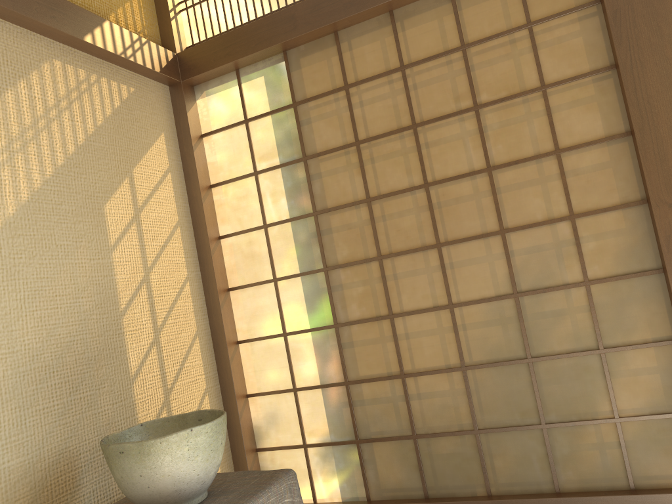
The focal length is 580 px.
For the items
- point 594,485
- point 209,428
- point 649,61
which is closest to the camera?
point 209,428

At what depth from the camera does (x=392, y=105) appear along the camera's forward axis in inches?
95.6

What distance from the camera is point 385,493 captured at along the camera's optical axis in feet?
8.01

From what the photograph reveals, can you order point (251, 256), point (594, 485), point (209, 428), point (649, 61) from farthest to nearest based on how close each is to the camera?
1. point (251, 256)
2. point (594, 485)
3. point (649, 61)
4. point (209, 428)

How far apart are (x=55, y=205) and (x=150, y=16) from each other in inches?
47.2

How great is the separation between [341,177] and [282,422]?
1.13 meters

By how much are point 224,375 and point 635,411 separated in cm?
167

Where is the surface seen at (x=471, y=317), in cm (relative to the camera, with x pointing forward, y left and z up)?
(230, -54, -26)

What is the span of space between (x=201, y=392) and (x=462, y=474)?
1.14 m

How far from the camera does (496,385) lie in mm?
2265

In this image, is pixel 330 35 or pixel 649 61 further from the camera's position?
pixel 330 35

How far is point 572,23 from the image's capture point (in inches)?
85.0

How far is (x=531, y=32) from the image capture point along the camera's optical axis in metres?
2.21

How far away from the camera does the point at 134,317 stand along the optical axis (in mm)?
2244

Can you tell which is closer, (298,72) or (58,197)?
(58,197)

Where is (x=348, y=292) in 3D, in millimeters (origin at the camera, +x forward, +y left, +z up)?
(2505, -52, -174)

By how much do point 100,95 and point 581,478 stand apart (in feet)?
7.75

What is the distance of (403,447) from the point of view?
241 centimetres

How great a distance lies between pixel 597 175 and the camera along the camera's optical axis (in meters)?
2.12

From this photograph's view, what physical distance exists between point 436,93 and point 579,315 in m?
1.03

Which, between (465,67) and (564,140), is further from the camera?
(465,67)

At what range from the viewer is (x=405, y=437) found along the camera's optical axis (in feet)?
7.87

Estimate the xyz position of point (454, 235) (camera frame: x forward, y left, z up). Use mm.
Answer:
(2328, -474, 64)
